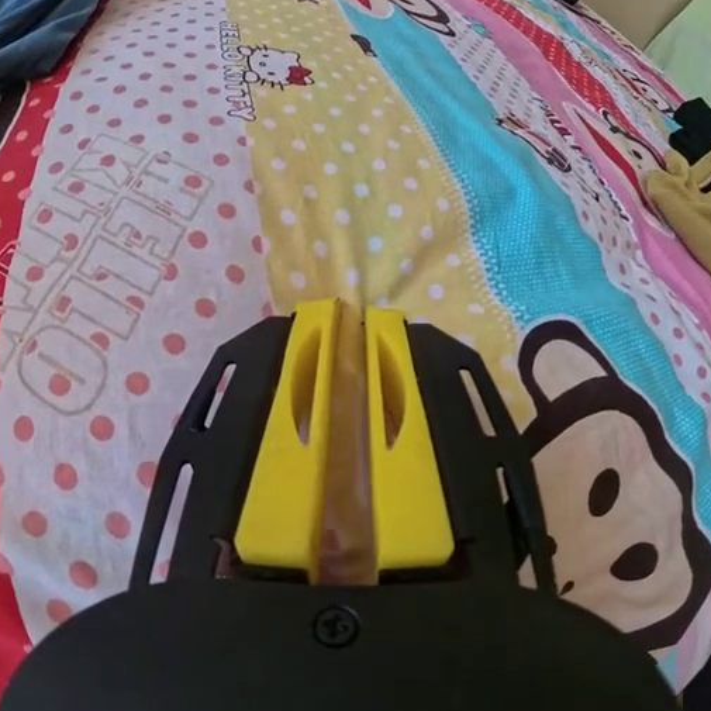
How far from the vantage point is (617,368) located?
21.7cm

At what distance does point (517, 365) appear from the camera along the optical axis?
200 mm

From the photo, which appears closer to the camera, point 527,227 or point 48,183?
point 48,183

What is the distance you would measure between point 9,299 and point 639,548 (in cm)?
33.6

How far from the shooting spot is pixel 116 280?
0.507 ft

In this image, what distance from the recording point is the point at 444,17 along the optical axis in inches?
17.48

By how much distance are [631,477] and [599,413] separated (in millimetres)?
43

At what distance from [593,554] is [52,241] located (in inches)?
12.02

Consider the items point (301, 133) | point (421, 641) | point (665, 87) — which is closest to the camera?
point (421, 641)

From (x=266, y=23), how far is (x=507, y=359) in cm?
36.4

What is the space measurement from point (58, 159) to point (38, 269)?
0.263 ft

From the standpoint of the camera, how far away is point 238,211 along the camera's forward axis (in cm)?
18.7

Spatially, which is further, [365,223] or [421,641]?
[365,223]

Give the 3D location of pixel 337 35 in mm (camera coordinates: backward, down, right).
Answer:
(-309, -309, -18)

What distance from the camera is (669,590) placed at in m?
0.158

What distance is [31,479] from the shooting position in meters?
0.115

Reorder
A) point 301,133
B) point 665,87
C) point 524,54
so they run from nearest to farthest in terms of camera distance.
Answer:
point 301,133 → point 524,54 → point 665,87

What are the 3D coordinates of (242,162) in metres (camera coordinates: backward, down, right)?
(-0.201, -0.107, -0.064)

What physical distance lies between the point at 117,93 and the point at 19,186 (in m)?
0.096

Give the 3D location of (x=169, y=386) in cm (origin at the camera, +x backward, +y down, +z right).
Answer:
(-14.4, 1.3, -7.2)

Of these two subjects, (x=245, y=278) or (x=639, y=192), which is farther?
(x=639, y=192)

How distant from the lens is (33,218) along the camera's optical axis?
155 mm

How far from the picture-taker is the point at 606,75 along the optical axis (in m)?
0.580
